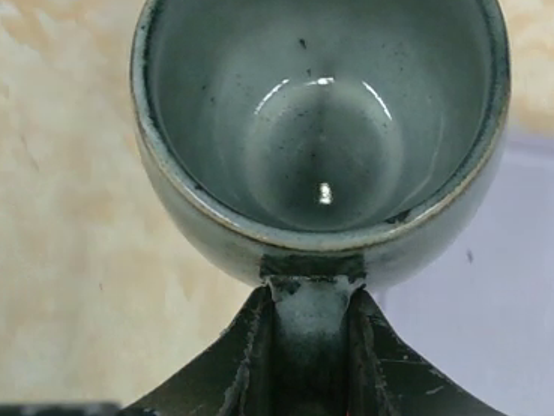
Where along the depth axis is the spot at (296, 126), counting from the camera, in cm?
17.4
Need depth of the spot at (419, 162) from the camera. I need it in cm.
16.1
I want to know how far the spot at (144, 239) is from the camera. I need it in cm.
27.8
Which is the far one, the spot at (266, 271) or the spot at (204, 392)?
spot at (266, 271)
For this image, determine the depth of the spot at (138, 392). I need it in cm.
27.0
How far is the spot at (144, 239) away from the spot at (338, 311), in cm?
17.2
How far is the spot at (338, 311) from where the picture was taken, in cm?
12.3
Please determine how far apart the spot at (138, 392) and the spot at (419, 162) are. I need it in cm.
17.9
